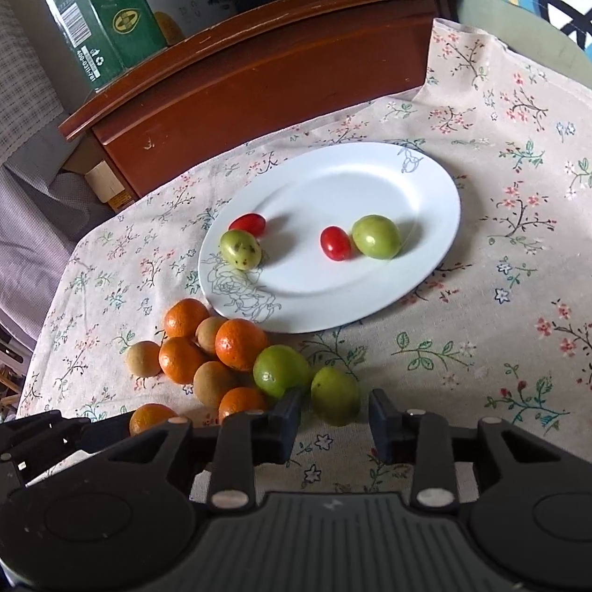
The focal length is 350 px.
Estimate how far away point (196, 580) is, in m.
0.04
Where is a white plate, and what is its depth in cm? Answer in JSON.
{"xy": [383, 187], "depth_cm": 26.9}
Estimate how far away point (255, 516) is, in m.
0.05
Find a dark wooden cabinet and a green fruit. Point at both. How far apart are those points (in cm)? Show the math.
Dark wooden cabinet: at (262, 79), depth ~ 31.5 cm
Green fruit: at (335, 395), depth ~ 14.3 cm
Offset across the image ~ 30.3 cm
Depth offset = 31.5 - 14.3 = 17.2 cm
Total distance = sqrt(offset across the image**2 + depth offset**2) = sqrt(30.3**2 + 17.2**2) = 34.8 cm
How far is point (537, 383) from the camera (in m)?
0.15
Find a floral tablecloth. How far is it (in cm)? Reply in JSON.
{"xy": [571, 280], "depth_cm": 17.6}
